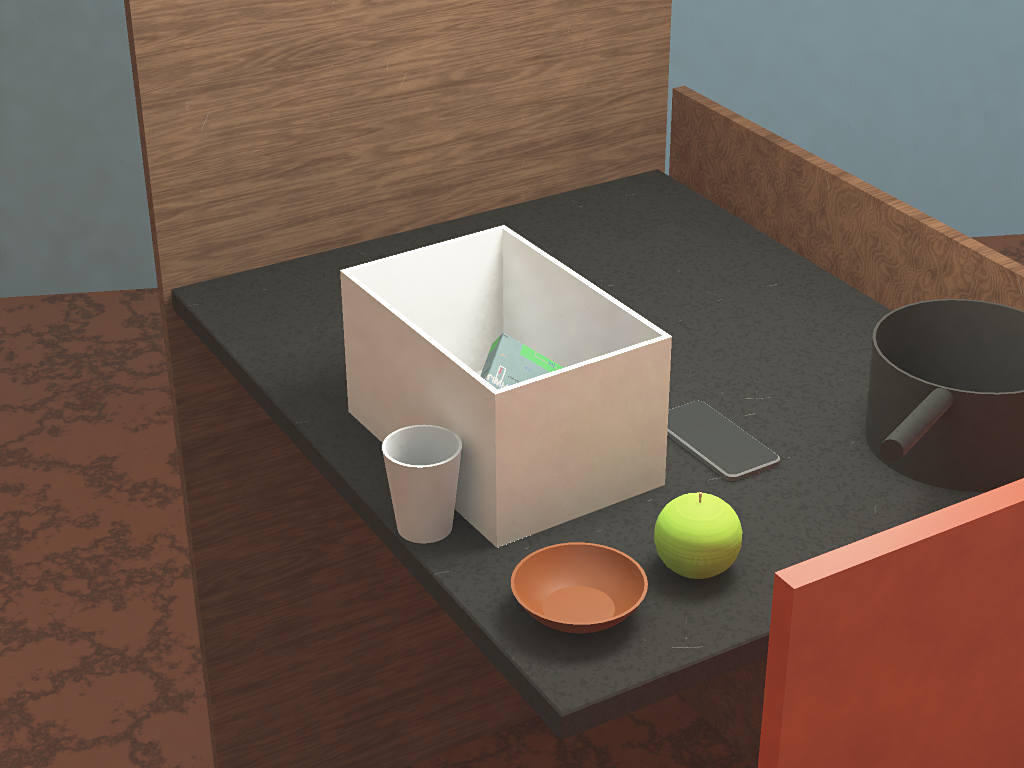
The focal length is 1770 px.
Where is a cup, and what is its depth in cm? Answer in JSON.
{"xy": [423, 480], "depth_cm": 165.2}
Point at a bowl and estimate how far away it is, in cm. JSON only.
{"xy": [579, 586], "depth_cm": 163.2}
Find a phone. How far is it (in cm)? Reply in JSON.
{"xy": [718, 442], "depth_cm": 183.9}
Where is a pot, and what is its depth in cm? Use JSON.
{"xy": [963, 421], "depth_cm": 173.2}
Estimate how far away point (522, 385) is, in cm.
162.1
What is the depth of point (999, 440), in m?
1.74
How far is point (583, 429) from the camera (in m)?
1.69
